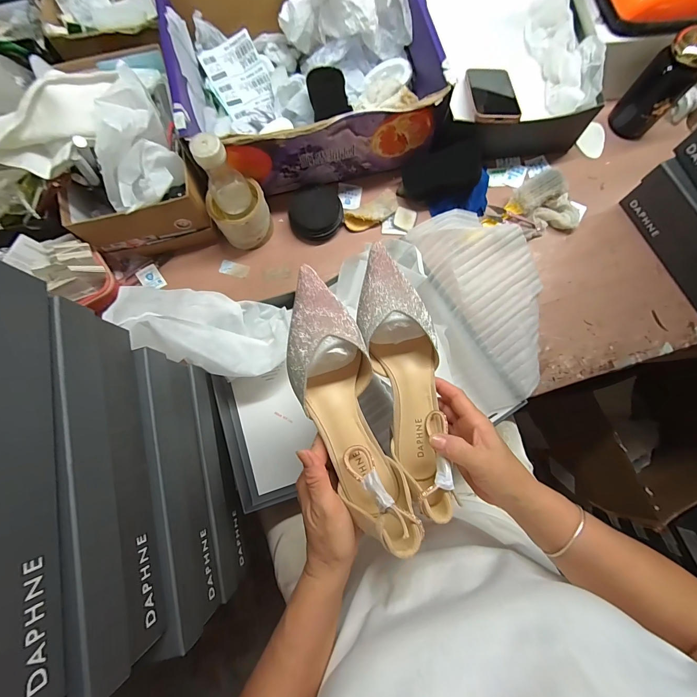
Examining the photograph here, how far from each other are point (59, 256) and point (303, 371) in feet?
1.504

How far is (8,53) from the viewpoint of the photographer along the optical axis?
578mm

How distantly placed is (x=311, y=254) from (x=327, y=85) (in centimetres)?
26.4

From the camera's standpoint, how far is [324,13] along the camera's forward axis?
0.555m

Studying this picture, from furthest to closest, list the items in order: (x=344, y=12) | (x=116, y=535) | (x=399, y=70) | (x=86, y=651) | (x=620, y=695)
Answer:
(x=399, y=70) > (x=344, y=12) > (x=116, y=535) > (x=86, y=651) > (x=620, y=695)

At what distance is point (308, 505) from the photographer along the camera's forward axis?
0.996 ft

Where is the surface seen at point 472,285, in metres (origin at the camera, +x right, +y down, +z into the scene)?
(0.172, -0.086, 0.466)

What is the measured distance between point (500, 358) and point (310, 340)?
28.1 cm

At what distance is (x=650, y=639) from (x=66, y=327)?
0.488m

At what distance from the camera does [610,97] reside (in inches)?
25.63

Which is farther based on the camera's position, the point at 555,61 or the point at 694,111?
the point at 694,111

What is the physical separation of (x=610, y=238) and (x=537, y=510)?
20.75 inches

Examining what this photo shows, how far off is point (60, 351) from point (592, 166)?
83.7cm

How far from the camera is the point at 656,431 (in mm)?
1040

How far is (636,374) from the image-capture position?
107.2cm

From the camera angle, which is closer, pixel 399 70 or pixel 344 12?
pixel 344 12

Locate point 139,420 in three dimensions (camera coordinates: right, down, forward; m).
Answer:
(-0.216, 0.076, 0.357)

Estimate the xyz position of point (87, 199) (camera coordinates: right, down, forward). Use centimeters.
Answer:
(-41.1, -23.4, 55.6)

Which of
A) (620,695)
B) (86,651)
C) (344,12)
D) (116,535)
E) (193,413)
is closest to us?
(620,695)

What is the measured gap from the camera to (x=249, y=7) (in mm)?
599

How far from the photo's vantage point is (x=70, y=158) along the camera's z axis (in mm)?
471

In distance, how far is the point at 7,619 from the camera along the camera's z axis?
7.71 inches

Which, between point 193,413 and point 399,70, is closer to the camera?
point 193,413
